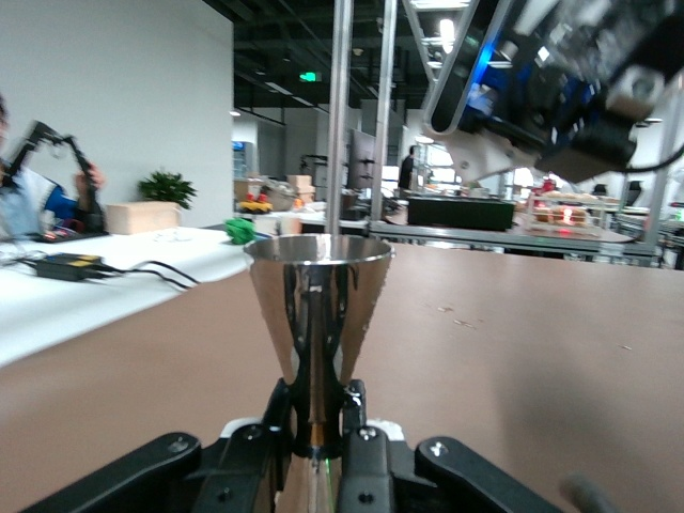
Can you tell if point 494,289 is more than 60cm away from the camera? Write 1 for yes and 0 for no.
Answer: 1
Not the pixel distance, the real one: how far is point 400,370 from the jigger at 319,306?
Answer: 37.6cm
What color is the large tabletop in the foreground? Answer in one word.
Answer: Brown
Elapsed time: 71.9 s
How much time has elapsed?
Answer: 71.9 seconds
In terms of distance from the camera, does the jigger at 319,306 exceed point 553,244? Write 1 for yes and 0 for no.
Answer: 0
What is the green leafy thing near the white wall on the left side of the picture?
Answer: a potted plant
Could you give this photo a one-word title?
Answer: Gripped
